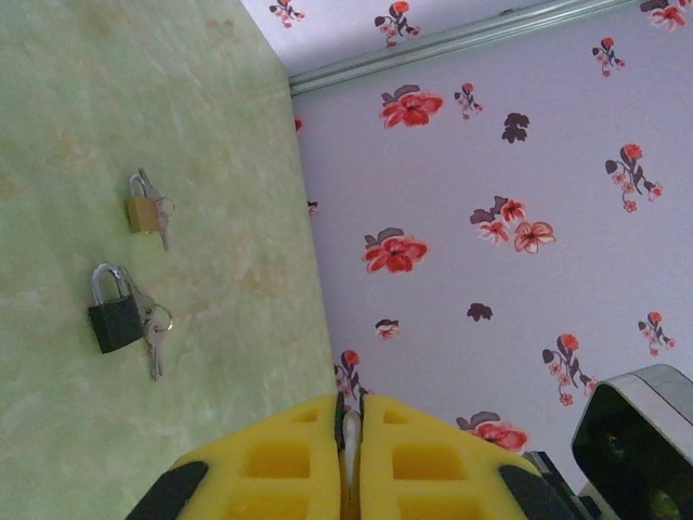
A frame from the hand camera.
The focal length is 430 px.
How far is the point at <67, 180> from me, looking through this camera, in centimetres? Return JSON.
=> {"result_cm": 24.8}
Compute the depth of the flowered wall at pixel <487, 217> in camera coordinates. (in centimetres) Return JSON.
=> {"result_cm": 75.6}
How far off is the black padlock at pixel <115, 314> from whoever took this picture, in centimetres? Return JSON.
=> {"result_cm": 24.8}
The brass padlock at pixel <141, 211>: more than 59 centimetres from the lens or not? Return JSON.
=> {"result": false}
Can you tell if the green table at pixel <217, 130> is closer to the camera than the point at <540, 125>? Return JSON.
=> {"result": true}
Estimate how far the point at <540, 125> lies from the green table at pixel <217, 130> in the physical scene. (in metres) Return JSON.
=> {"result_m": 0.575}
